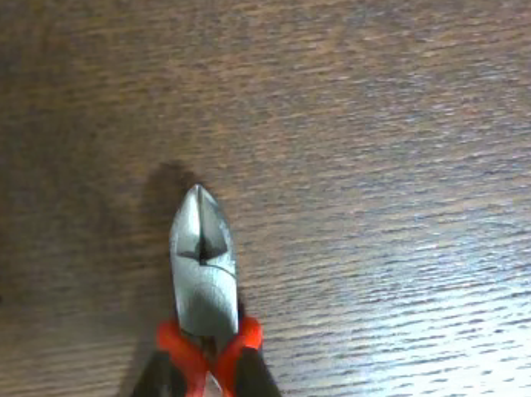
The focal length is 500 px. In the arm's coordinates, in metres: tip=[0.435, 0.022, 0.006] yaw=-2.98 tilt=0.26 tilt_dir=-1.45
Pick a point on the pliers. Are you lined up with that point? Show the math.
Pliers: pixel (209, 342)
Going straight down, the gripper lands at: (212, 355)
Gap right in the image ≈ -0.001 m
Gap up in the image ≈ 0.002 m
Image right, in the arm's axes = (cos(yaw), sin(yaw)) = (cos(-2.98), sin(-2.98)) = (-0.987, -0.161)
Image up, in the arm's axes = (-sin(yaw), cos(yaw)) = (0.161, -0.987)
Move = gap right × image right + gap up × image up = -0.001 × (-0.987, -0.161) + 0.002 × (0.161, -0.987) = (0.001, -0.002) m
Goal = tip + move = (0.435, 0.022) + (0.001, -0.002) = (0.436, 0.020) m
Distance to move = √(0.001² + (-0.002)²) = 0.002 m
Lined up (within 0.02 m)? 0.002 < 0.02, so yes
